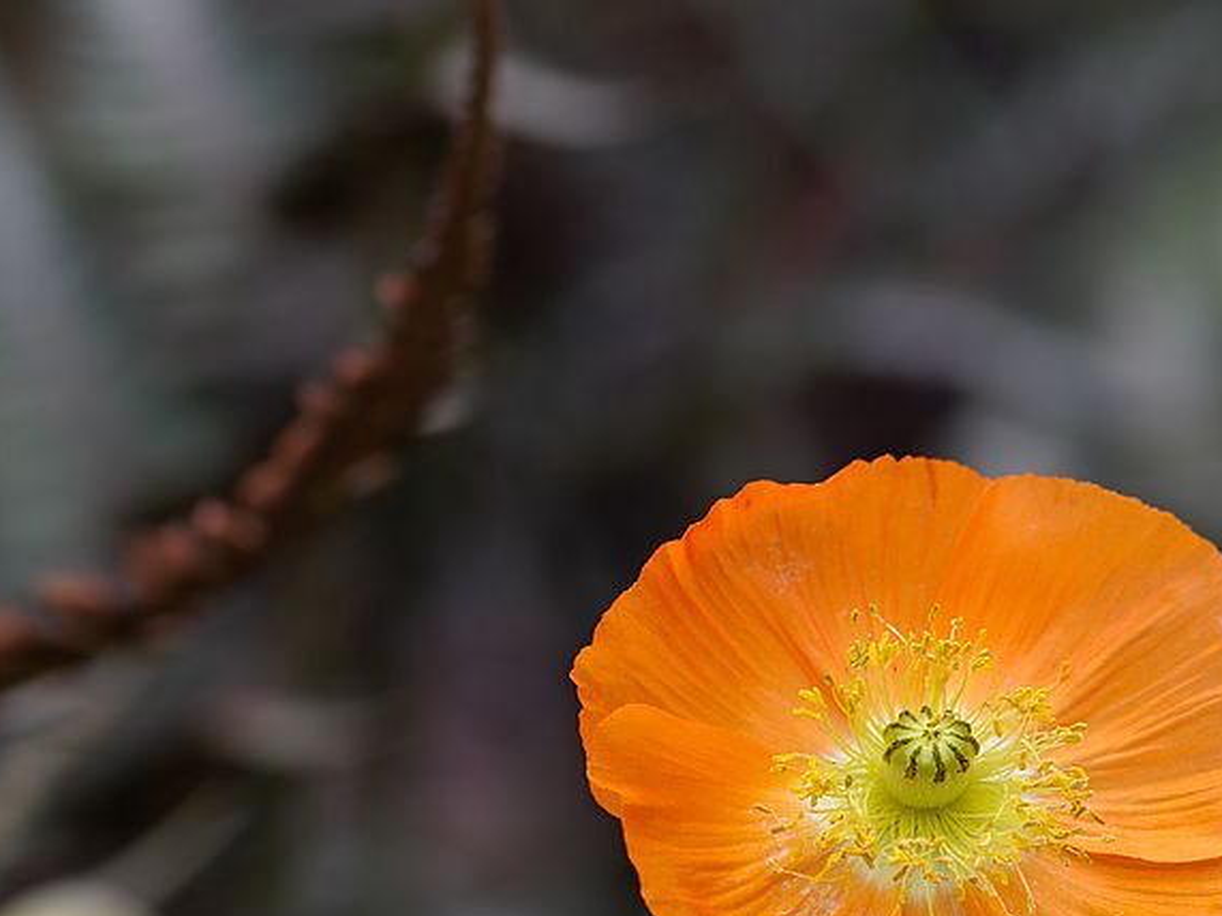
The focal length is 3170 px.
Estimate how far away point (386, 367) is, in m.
0.338
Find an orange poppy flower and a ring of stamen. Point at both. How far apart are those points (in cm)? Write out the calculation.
Orange poppy flower: at (940, 767), depth ≈ 32.2 cm
Ring of stamen: at (932, 767), depth ≈ 32.2 cm
Difference in the image plane ≈ 0.1 cm
Depth difference = 32.2 - 32.2 = 0.0 cm
Straight-line distance = √(difference in the image plane² + depth difference²) = √(0.1² + 0.0²) = 0.1 cm
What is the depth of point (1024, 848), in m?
0.319
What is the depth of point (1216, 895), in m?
0.289
